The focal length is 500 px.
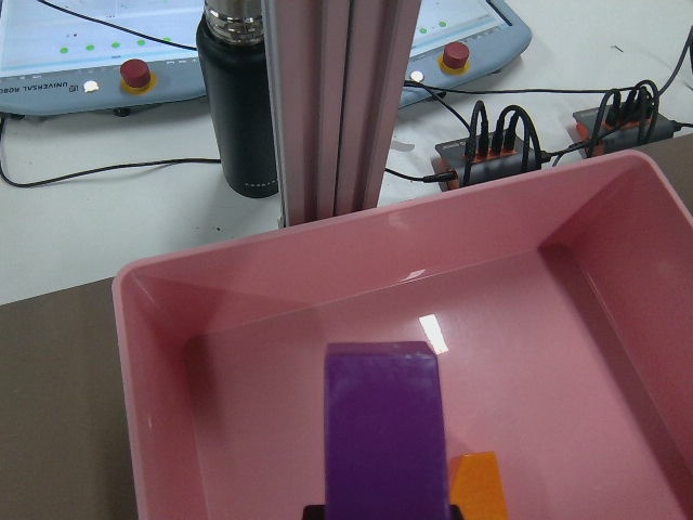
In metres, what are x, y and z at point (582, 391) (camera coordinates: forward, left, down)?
(0.346, -0.161, 0.088)

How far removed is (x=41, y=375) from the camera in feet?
1.085

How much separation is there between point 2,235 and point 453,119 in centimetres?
49.5

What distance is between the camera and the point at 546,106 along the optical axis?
61.3 centimetres

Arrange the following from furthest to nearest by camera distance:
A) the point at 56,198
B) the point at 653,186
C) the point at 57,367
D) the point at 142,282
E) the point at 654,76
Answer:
the point at 654,76
the point at 56,198
the point at 57,367
the point at 653,186
the point at 142,282

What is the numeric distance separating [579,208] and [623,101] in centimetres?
28.9

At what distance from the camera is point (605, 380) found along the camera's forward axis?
0.350 metres

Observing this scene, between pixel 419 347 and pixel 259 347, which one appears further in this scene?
pixel 259 347

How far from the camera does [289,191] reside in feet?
0.959

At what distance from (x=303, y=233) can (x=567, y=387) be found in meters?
0.214

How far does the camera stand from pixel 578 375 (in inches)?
13.80

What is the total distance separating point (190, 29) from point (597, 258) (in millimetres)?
507

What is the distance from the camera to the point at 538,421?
1.097 feet

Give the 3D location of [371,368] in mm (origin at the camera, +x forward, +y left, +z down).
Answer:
(136, -7, 29)

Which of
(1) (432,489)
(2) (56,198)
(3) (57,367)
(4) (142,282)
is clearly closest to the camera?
(1) (432,489)

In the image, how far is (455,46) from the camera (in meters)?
0.572

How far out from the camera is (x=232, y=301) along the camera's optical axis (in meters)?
0.321

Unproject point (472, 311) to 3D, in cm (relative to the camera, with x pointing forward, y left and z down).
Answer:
(36.8, -9.2, 3.5)

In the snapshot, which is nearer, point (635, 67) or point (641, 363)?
point (641, 363)

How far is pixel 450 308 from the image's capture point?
36.8 centimetres

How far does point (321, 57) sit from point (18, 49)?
0.527 metres

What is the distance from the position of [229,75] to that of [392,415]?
0.320 meters

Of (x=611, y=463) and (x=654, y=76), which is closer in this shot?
(x=611, y=463)
